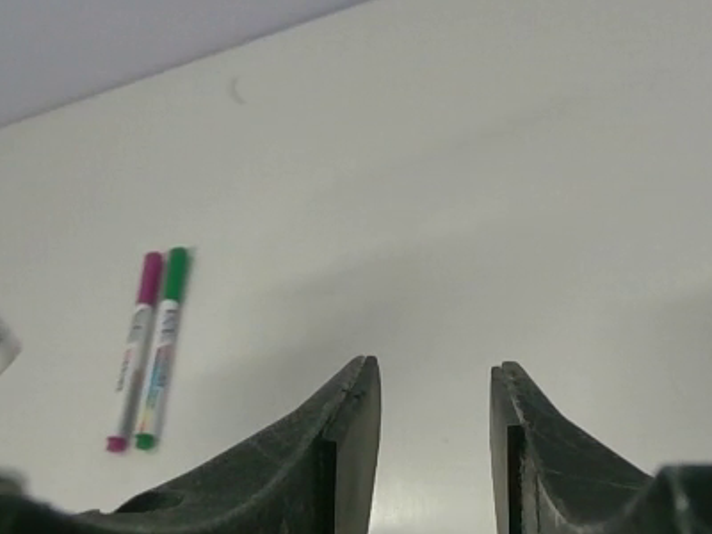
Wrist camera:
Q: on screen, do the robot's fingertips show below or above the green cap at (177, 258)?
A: below
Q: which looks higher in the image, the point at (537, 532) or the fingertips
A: the fingertips
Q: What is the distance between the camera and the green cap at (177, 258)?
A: 48.2cm
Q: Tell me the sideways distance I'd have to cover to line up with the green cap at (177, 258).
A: left 19.4cm
